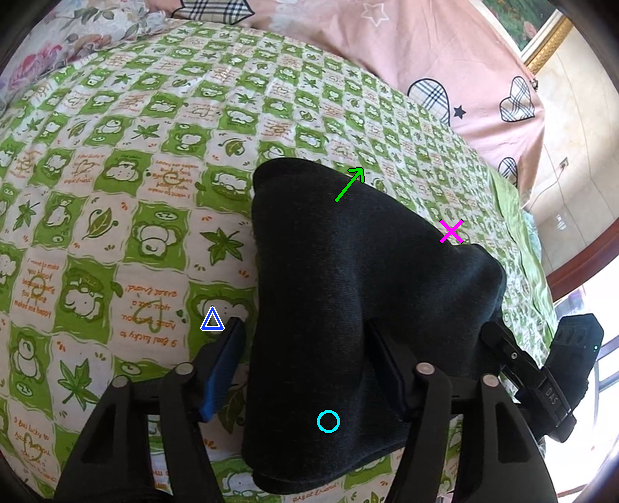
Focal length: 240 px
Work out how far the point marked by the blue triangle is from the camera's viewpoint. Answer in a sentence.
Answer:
The depth of the point marked by the blue triangle is 11 centimetres.
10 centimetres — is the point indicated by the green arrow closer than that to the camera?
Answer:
no
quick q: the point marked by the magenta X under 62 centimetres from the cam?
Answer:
yes
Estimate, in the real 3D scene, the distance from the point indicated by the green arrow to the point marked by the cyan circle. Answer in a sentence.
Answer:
As the crow flies, the point indicated by the green arrow to the point marked by the cyan circle is 25 centimetres.
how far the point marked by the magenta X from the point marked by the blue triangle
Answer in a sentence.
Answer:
Taking depth into account, the point marked by the magenta X and the point marked by the blue triangle are 32 centimetres apart.
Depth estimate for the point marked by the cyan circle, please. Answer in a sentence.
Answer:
The depth of the point marked by the cyan circle is 7 centimetres.
